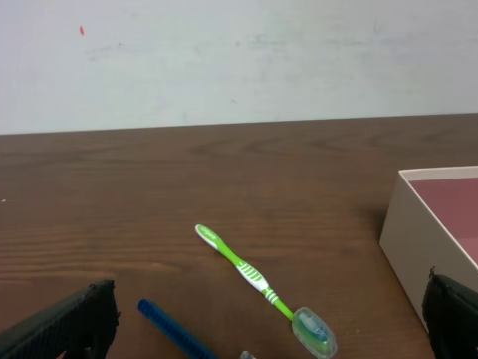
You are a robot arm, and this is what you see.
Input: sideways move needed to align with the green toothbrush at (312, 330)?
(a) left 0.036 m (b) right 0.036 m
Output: (b)
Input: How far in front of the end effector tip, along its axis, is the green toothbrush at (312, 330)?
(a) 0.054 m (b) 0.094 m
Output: (b)
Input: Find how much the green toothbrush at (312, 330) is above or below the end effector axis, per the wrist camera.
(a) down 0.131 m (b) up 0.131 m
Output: (a)
